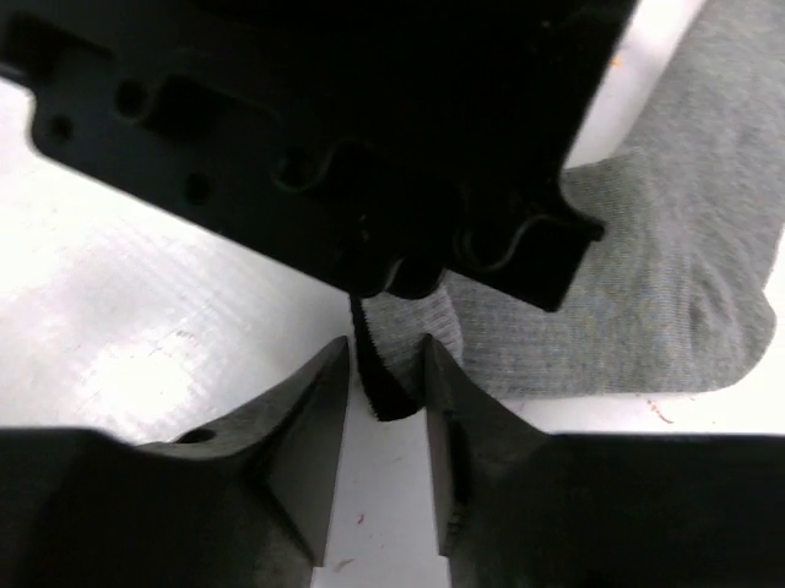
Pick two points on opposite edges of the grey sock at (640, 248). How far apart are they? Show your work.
Physical span: about 9.8 cm
Edge pixels: (572, 170), (748, 372)
Span in the image = sqrt((748 - 572)^2 + (372 - 170)^2) = 268 px
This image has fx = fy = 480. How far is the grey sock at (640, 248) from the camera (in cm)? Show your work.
Depth = focal length * physical span / span in the image = 480 * 9.8 / 268 = 17.6 cm
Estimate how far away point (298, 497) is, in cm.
8.1
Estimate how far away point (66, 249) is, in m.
0.142
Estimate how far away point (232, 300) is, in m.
0.151
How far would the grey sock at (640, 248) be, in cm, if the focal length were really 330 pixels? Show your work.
Depth = focal length * physical span / span in the image = 330 * 9.8 / 268 = 12.1 cm
